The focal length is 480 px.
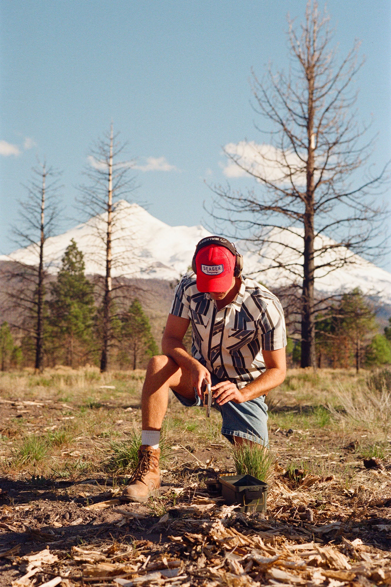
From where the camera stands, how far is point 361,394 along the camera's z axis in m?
7.10

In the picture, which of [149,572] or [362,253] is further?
[362,253]

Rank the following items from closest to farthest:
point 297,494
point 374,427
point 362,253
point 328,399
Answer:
1. point 297,494
2. point 374,427
3. point 328,399
4. point 362,253

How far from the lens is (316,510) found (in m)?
2.88

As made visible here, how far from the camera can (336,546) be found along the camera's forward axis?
93.1 inches

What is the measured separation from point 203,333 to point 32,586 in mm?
1908

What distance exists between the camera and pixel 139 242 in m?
22.0

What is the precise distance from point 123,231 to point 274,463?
752 inches

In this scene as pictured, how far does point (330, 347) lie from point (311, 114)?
29716mm

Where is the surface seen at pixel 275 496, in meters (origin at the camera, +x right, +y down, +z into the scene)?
(0.52, 1.32, 3.11)

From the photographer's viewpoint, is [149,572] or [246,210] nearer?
[149,572]

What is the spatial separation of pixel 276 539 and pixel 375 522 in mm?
745

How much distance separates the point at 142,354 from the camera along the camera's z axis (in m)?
53.3

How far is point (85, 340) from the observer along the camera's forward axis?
43094mm

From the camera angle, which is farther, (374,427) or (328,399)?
(328,399)

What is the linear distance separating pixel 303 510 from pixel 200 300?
1.52 m

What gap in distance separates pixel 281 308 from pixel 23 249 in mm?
21492

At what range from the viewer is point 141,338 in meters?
50.4

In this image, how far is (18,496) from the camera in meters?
3.33

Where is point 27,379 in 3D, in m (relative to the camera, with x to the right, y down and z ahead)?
(-4.74, 2.42, 13.40)

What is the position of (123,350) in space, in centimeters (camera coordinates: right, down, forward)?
(-747, 593, 4950)

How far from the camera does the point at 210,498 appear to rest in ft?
10.2

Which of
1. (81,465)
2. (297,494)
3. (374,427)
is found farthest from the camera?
(374,427)
